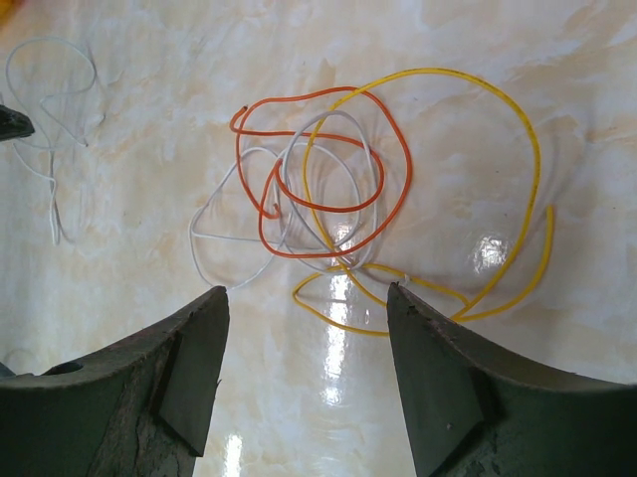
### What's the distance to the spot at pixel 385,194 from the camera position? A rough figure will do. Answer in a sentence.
The spot at pixel 385,194 sits about 18 cm away.

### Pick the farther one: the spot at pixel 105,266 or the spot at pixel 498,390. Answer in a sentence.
The spot at pixel 105,266 is further.

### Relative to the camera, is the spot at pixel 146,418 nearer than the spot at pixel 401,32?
Yes

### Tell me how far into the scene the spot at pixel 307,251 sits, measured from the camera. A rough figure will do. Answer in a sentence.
The spot at pixel 307,251 sits about 21 cm away.

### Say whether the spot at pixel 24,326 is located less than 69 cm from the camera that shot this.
Yes

